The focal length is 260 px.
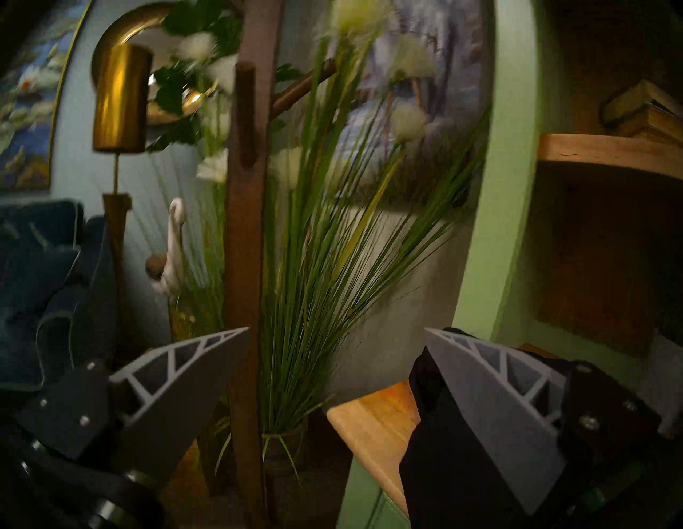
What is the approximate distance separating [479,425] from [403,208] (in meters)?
0.736

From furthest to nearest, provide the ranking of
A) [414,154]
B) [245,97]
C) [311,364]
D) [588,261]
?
[311,364] → [414,154] → [588,261] → [245,97]

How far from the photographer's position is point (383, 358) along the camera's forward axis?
893 millimetres

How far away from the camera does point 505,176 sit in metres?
0.268

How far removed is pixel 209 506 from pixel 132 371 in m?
1.115

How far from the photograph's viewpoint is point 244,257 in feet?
1.401

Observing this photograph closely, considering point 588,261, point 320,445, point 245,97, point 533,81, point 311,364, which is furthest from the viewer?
point 320,445

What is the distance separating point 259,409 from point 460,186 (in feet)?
2.103

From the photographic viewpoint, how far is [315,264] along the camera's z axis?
72.2cm

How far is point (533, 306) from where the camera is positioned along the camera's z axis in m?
0.417

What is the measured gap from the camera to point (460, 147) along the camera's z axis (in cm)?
59.4

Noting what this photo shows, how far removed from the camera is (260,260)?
1.404 ft

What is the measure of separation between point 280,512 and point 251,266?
891 millimetres

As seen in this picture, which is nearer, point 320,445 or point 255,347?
point 255,347

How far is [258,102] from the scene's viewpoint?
0.367 m

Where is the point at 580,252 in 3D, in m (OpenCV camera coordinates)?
(0.459, -0.018, 0.418)

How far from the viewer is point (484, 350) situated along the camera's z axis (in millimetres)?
81

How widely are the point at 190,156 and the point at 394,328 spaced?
1470mm

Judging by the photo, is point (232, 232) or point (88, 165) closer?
point (232, 232)

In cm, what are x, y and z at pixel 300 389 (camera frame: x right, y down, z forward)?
(-12.7, 43.5, 86.5)

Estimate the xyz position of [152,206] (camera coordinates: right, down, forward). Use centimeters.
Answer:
(-104.6, -31.9, 136.1)

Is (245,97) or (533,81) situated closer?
(533,81)

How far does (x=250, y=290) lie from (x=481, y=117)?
0.610 meters
